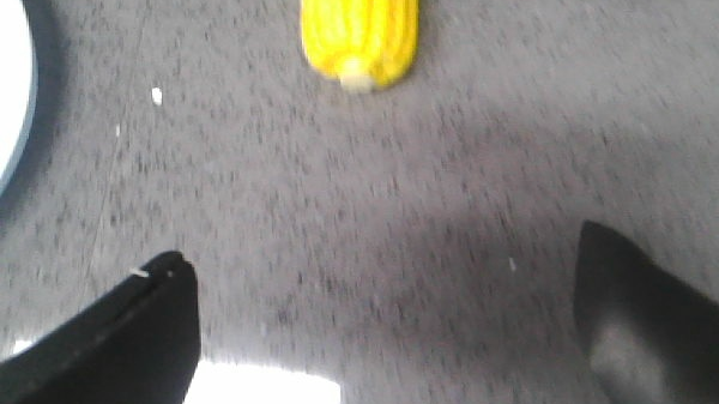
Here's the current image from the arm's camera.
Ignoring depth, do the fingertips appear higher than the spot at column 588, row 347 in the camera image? Yes.
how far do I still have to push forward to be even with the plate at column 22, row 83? ~5.6 in.
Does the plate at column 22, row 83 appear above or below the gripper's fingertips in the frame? Above.
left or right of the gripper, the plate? Left.
